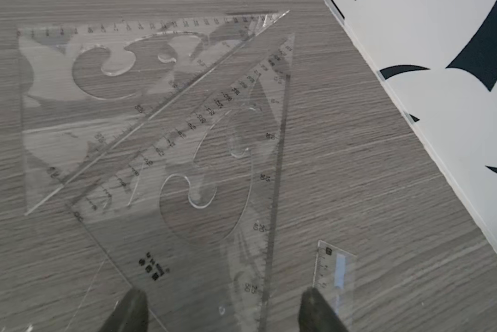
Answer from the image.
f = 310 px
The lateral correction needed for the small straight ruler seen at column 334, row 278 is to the right.
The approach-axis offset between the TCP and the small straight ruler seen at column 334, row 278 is 6.6 cm.
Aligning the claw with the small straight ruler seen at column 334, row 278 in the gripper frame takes 6.0 cm right and 7.2 cm down.
